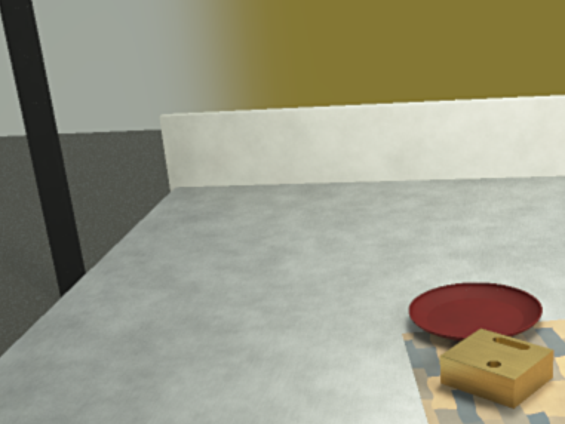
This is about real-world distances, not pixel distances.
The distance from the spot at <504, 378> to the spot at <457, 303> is 10.3 in.
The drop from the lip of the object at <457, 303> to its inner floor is 0.5 in.
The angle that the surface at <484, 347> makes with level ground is 0 degrees.
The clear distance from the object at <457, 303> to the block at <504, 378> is 0.5 in.
